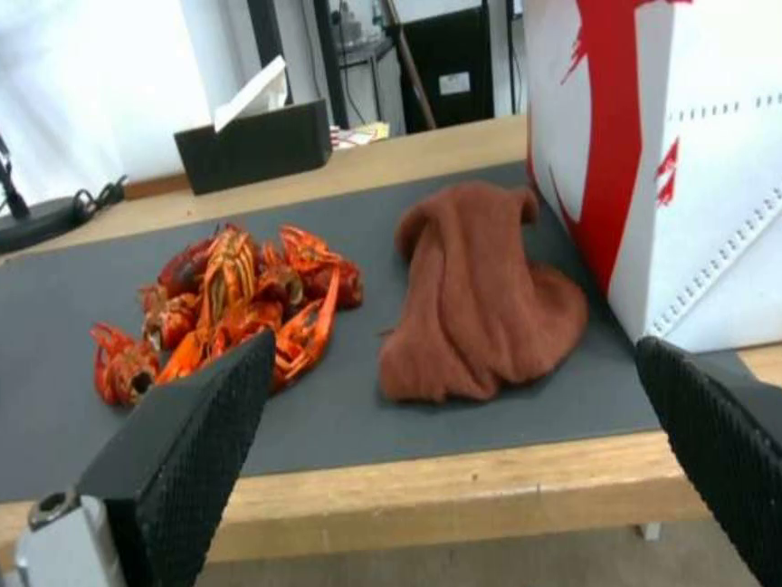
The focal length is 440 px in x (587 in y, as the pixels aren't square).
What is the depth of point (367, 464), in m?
0.23
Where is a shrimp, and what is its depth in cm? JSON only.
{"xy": [225, 297], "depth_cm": 32.2}
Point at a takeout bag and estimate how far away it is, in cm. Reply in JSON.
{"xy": [706, 152], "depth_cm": 20.2}
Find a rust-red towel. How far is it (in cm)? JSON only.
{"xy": [479, 290], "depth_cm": 24.8}
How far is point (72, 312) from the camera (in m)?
0.45
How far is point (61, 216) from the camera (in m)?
0.71
